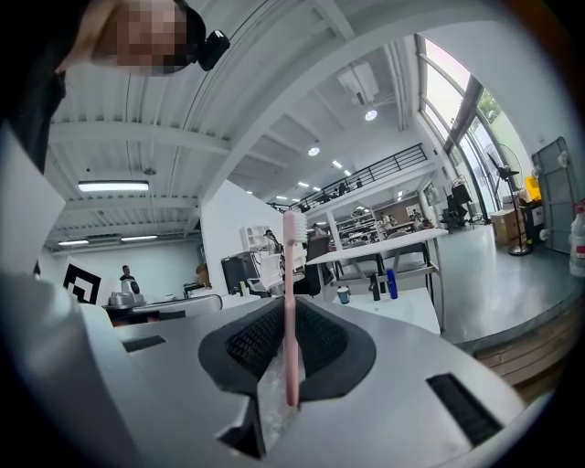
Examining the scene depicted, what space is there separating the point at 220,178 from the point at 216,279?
1892mm

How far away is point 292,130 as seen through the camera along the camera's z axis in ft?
16.91

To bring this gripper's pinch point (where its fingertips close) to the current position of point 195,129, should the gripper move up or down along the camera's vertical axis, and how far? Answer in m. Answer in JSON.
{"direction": "up", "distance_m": 1.308}

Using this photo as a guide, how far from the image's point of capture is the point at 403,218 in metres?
4.89

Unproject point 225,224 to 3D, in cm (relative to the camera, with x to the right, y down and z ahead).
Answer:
(-176.1, -15.5, 340.9)

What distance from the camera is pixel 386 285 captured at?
1185 millimetres

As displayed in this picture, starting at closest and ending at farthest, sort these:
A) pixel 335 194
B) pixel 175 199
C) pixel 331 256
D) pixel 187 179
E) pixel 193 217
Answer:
pixel 331 256 → pixel 187 179 → pixel 175 199 → pixel 193 217 → pixel 335 194

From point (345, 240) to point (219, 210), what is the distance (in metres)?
5.16

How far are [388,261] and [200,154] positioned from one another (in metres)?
2.88

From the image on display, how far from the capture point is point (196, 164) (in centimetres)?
184.9

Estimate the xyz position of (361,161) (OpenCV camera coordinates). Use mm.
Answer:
(3148, -3133, 5468)

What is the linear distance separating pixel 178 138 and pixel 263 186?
726.6cm

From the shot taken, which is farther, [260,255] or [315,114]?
[315,114]

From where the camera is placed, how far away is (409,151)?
4060mm

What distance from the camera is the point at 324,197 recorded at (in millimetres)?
7074

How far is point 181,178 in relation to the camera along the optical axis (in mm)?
2002

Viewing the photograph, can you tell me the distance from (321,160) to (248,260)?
19.952 ft

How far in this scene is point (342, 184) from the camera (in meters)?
6.32

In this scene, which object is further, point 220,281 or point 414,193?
point 414,193

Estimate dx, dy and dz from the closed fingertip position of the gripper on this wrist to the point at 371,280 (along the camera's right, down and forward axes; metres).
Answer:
(0.479, 0.244, 0.617)

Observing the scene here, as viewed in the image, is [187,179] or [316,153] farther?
[316,153]

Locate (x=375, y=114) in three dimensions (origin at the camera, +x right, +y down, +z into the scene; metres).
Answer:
(3.065, -4.270, 3.701)

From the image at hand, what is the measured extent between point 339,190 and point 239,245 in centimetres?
530.4

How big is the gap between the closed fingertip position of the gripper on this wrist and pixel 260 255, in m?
2.90

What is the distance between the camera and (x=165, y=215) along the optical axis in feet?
9.90

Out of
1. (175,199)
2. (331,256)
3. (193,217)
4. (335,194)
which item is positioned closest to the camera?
(331,256)

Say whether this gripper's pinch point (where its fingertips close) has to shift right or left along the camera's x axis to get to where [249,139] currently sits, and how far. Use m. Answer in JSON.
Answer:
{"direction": "left", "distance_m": 0.511}
